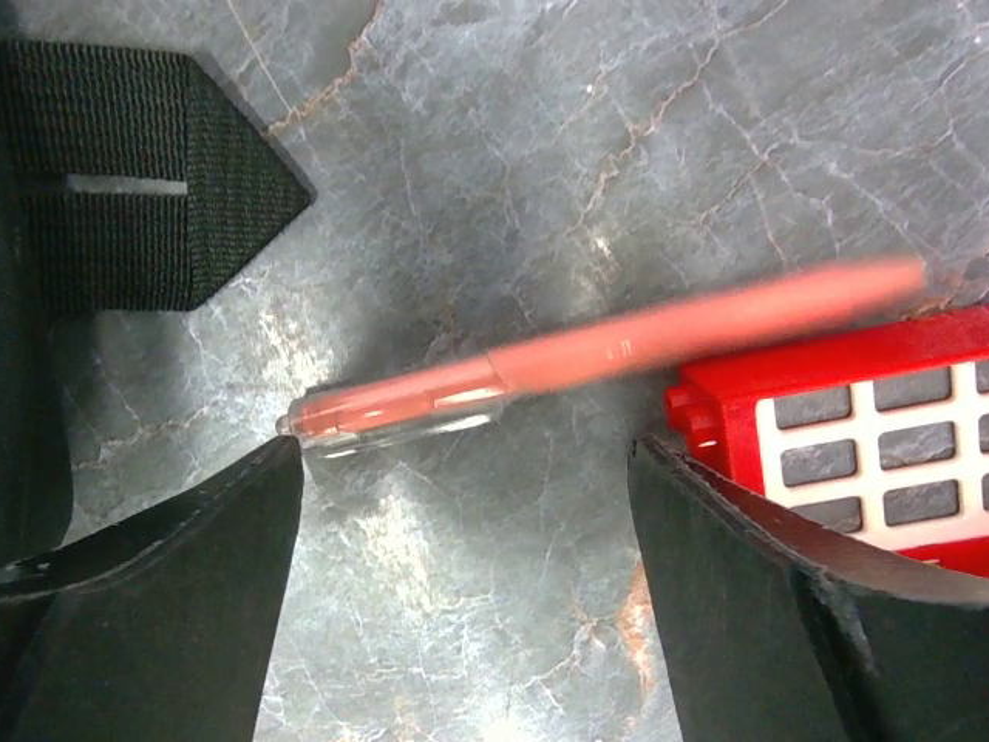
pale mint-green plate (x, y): Not visible
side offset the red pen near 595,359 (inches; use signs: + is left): -1.1
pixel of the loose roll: Loose roll not visible
